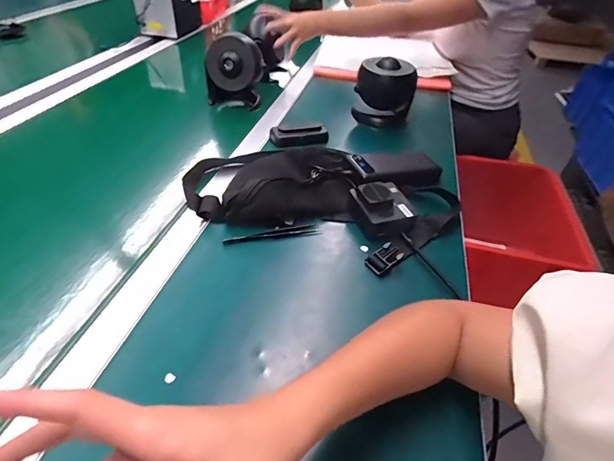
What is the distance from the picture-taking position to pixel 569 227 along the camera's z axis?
1188mm

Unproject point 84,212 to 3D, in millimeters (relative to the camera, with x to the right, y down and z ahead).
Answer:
(-887, -73, 1500)

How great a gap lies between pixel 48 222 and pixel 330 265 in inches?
55.83

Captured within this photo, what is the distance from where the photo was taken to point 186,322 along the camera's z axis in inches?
15.69

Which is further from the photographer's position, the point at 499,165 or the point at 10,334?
the point at 10,334

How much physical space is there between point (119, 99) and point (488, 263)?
125.8 cm

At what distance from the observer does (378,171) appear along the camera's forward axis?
1.915 feet

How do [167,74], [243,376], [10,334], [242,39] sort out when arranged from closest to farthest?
[243,376] < [242,39] < [167,74] < [10,334]

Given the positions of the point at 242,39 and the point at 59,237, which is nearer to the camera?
the point at 242,39

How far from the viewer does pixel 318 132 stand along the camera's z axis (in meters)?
0.69

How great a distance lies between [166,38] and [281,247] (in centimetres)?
94.5

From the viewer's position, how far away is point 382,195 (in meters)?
0.50

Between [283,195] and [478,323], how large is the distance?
30.2 centimetres

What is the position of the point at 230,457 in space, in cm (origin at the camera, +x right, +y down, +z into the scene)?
(-3.6, 10.6, 17.7)

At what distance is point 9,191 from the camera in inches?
53.15

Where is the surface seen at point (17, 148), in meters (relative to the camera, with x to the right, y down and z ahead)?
(-1.011, -0.286, 1.317)

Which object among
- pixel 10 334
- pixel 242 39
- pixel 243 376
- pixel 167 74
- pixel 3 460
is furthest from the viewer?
pixel 10 334

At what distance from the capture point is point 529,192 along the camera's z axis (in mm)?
1102

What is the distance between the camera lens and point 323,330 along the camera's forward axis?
1.307 feet

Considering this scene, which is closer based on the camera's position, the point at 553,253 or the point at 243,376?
the point at 243,376

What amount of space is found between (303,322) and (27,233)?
144.6 cm

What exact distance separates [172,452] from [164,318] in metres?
0.25

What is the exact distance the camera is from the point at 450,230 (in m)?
0.53
